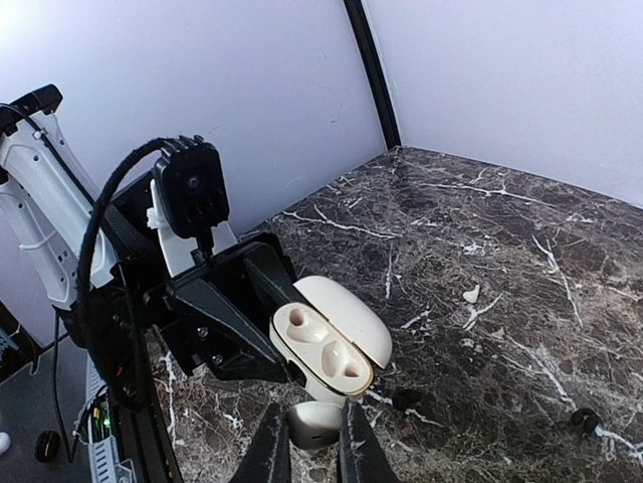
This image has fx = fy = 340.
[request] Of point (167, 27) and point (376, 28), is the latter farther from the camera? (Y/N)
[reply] Y.
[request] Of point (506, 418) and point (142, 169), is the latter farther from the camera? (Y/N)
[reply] Y.
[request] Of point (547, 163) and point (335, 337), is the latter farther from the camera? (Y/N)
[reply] N.
